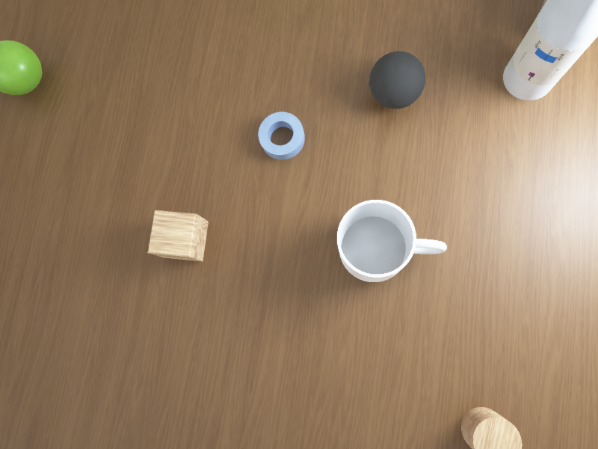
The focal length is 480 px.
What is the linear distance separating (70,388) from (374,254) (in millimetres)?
405

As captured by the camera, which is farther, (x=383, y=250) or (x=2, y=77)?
(x=2, y=77)

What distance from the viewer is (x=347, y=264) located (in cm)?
50.0

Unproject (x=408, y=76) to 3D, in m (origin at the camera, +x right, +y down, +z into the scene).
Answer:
(0.125, -0.168, 0.547)

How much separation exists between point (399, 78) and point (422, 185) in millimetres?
130

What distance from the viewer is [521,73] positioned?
0.550 m

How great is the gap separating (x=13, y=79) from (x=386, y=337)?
0.572 metres

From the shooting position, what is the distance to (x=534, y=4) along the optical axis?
0.612 metres

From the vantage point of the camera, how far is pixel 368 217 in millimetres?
582

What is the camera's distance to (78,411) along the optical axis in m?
0.582

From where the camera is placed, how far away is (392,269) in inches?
22.35

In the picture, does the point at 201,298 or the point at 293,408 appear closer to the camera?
the point at 293,408

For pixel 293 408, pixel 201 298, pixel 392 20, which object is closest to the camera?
pixel 293 408

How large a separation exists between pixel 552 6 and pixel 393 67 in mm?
164

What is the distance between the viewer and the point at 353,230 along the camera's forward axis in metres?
0.581

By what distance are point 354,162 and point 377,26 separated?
188 mm

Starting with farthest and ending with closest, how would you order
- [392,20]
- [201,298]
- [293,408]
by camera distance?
[392,20] > [201,298] > [293,408]

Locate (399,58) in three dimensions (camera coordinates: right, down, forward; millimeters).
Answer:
(115, -190, 550)

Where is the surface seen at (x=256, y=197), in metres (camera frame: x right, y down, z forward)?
(-0.053, -0.035, 0.607)

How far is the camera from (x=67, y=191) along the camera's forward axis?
2.091ft

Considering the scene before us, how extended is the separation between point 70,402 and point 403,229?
452 millimetres

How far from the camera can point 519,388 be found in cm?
53.2
